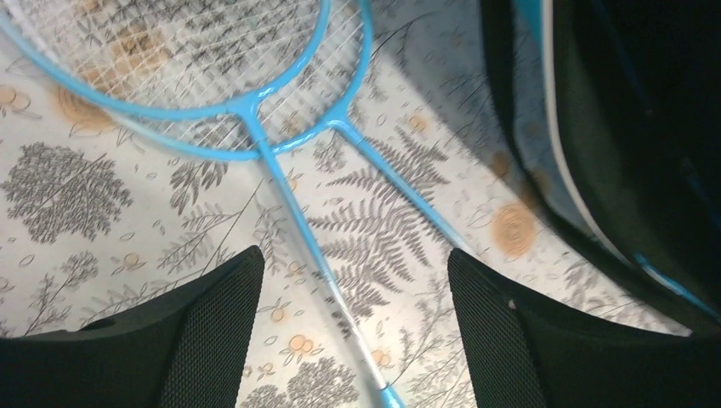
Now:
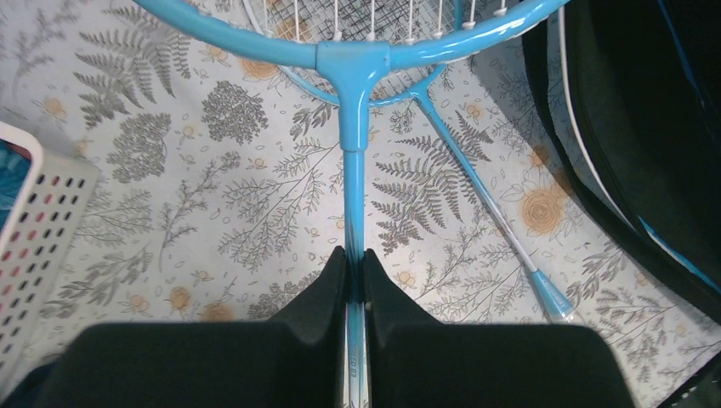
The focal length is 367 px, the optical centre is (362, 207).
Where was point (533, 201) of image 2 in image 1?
[504, 219]
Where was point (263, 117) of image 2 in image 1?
[122, 189]
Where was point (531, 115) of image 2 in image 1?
[484, 115]
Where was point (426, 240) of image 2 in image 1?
[393, 302]
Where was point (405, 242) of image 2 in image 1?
[369, 313]
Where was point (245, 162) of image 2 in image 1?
[107, 265]
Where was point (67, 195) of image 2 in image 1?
out of view
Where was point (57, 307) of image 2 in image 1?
out of view
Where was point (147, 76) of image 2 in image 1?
out of view
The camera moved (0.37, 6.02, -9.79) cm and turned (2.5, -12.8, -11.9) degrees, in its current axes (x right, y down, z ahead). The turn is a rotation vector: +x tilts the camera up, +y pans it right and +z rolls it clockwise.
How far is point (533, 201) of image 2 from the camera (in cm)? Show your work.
Match in image 1: (504, 219)
Lens distortion: small
Corrected for the turn = (504, 219) rotated by (-2.5, 12.8, 11.9) degrees = (601, 279)
Parallax in y = 279 − 201 = 78 px
Pixels from centre = 279 − 207 = 72 px
Depth = (focal length × move down − pixels from centre × move ahead) / parallax = (367 × 6.02 − 72 × (-9.79)) / 78 = (2209.34 − (-704.88)) / 78 = 2914.22 / 78 = 37.4 cm
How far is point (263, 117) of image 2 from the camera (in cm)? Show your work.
Match in image 1: (122, 189)
Lens distortion: small
Corrected for the turn = (122, 189) rotated by (-2.5, 12.8, 11.9) degrees = (232, 170)
Parallax in y = 170 − 117 = 53 px
Pixels from centre = 170 − 207 = -37 px
Depth = (focal length × move down − pixels from centre × move ahead) / parallax = (367 × 6.02 − (-37) × (-9.79)) / 53 = (2209.34 − 362.23) / 53 = 1847.11 / 53 = 34.9 cm
